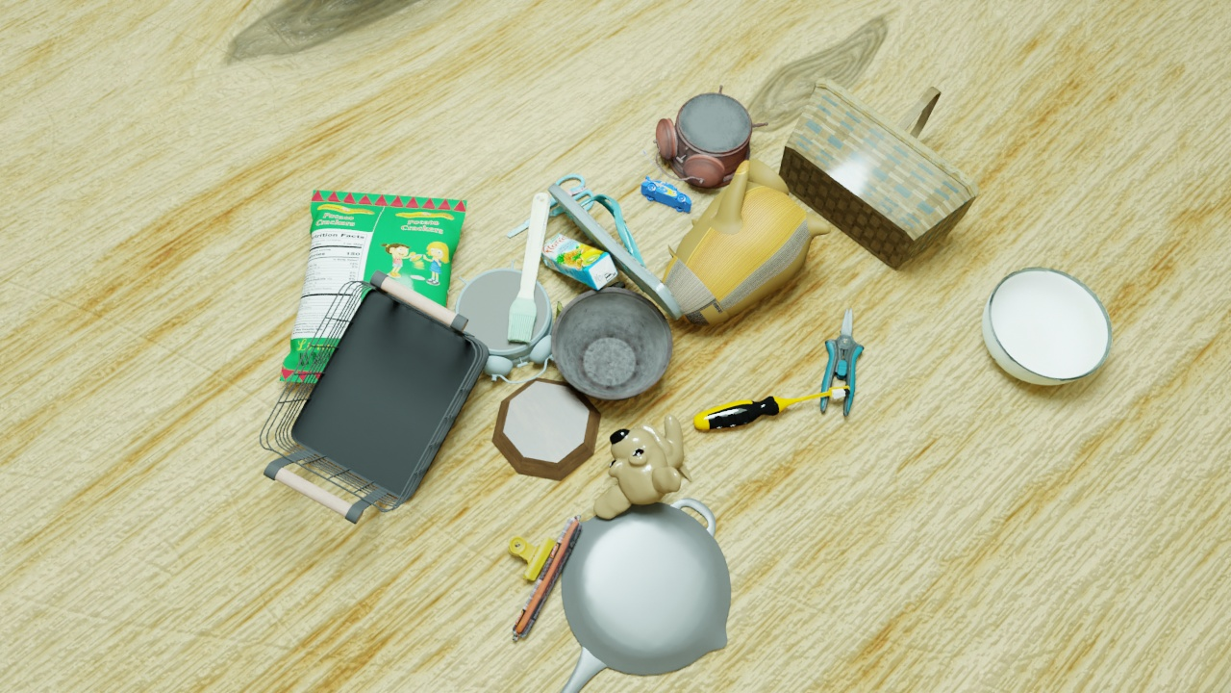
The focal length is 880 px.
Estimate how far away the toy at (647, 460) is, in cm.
101.4
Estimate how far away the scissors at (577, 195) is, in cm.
118.8
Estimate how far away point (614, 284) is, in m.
1.114
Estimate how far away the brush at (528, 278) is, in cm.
110.4
